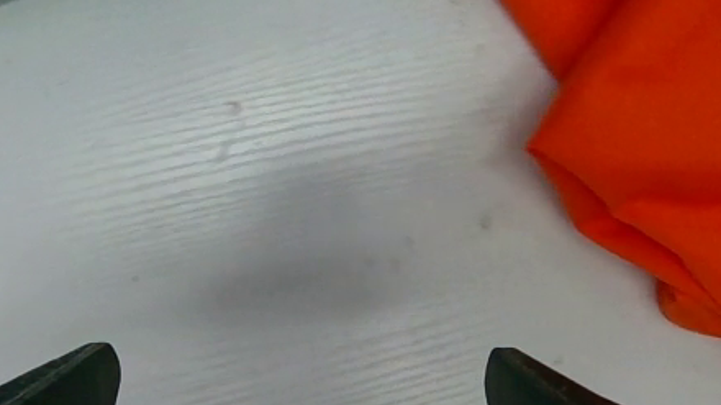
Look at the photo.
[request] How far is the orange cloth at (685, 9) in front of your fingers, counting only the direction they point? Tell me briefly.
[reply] Approximately 11.4 centimetres.
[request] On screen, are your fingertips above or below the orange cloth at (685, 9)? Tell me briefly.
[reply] In the image, the fingertips are below the orange cloth at (685, 9).
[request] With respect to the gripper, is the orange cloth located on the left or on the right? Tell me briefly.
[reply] Looks like right.
